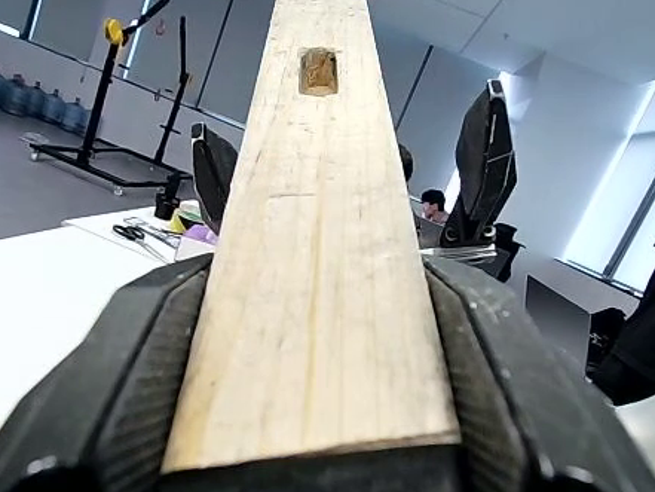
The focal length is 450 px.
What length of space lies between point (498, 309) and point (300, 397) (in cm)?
3.4

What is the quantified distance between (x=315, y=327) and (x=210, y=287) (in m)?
0.022

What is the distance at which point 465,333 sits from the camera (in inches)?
2.66

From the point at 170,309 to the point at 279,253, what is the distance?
0.025 meters

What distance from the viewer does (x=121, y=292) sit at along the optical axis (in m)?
0.073

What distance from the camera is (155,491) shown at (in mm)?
62

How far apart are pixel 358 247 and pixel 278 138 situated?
0.041m

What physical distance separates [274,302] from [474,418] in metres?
0.038

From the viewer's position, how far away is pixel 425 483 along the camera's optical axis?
6.2 cm

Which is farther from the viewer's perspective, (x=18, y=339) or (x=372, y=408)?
(x=18, y=339)

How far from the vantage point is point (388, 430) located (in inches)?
2.60

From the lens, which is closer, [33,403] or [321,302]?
[33,403]

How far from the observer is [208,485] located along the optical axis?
2.45 inches

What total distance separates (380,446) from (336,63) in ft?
0.350

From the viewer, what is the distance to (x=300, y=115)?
4.71 inches

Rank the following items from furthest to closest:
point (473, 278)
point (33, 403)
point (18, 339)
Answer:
point (18, 339), point (473, 278), point (33, 403)

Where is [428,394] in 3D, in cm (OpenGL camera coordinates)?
(1.5, -2.3, -6.9)

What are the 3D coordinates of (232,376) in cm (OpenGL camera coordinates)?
(-1.5, -2.1, -7.2)

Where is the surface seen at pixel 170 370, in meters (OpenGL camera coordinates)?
(-0.024, -0.019, -0.069)

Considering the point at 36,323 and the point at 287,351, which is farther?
the point at 36,323

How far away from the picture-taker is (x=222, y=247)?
3.60 inches

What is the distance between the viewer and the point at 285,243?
9.1cm

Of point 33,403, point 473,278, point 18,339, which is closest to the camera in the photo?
point 33,403
